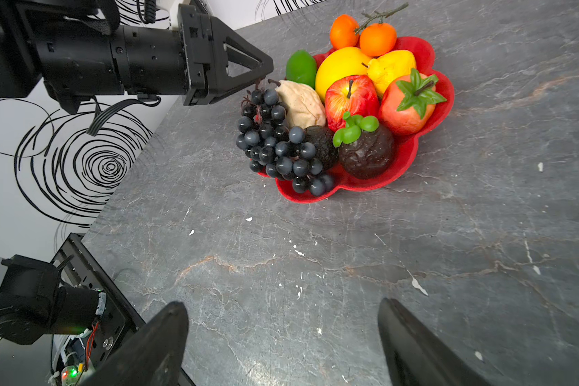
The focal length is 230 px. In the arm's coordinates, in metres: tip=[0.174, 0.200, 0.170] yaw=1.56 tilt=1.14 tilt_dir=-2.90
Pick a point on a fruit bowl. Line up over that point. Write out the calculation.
Fruit bowl: at (423, 51)
Where the gripper would land: (366, 332)
Error right in the picture ≈ 0.134 m
Error up in the picture ≈ 0.259 m
Picture right, in the arm's axes = (cos(yaw), sin(yaw)) = (cos(1.56), sin(1.56)) = (0.011, 1.000)
Picture up, in the arm's axes = (-sin(yaw), cos(yaw)) = (-1.000, 0.011)
Move = error right · picture right + error up · picture up = 0.134 · (0.011, 1.000) + 0.259 · (-1.000, 0.011) = (-0.258, 0.137) m
Target = tip + move = (0.174, 0.200) + (-0.258, 0.137) = (-0.084, 0.337) m
Distance to move = √((-0.258)² + 0.137²) = 0.292 m
Lined up to begin with (within 0.02 m)? 0.292 ≥ 0.02, so no
